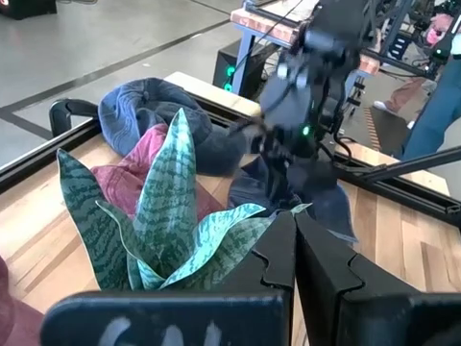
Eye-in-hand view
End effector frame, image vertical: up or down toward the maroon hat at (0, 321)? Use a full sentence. In image space, the end effector points at the maroon hat at (0, 321) after moving down.
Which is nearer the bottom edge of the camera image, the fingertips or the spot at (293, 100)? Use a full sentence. The fingertips are nearer the bottom of the camera image than the spot at (293, 100).
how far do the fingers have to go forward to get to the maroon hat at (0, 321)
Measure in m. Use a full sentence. The approach-axis offset between the TCP and the maroon hat at (0, 321) is 0.120 m.
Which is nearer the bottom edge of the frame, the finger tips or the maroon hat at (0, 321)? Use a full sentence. The maroon hat at (0, 321) is nearer the bottom of the frame than the finger tips.
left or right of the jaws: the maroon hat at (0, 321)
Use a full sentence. The side of the gripper that the maroon hat at (0, 321) is on is the left.
